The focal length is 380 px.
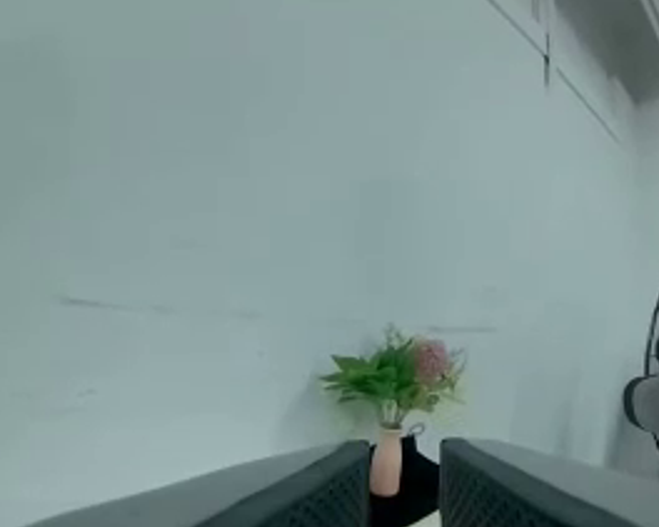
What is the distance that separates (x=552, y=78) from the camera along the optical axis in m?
1.274

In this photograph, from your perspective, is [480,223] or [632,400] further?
[480,223]

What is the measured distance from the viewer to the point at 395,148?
82.7cm

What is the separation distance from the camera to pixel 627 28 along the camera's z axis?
6.257 feet

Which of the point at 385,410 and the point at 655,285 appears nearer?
the point at 385,410

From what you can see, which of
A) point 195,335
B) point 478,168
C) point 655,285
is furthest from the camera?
point 655,285

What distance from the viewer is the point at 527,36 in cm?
117.1

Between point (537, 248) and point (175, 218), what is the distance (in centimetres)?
111.9

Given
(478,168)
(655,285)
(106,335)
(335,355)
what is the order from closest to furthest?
1. (106,335)
2. (335,355)
3. (478,168)
4. (655,285)

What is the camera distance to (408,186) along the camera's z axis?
2.777 feet

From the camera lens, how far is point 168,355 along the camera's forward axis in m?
0.576

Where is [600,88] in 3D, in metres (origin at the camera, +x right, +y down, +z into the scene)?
(1.458, -0.979, 1.625)

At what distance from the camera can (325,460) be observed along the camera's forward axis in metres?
0.098

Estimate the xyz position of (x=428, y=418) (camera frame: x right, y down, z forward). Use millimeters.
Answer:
(235, 386, 871)

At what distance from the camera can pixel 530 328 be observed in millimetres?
1141

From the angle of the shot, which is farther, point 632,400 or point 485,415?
point 485,415

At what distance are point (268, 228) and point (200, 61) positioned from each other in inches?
12.34

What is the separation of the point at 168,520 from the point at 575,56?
2.130 m

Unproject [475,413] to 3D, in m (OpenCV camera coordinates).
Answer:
(0.405, 0.432, 0.976)

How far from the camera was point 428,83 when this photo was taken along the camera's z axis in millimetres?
884

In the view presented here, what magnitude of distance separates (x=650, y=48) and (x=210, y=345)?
3263mm

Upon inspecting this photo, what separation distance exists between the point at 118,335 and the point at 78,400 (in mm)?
113

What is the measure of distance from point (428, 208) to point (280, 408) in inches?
21.89
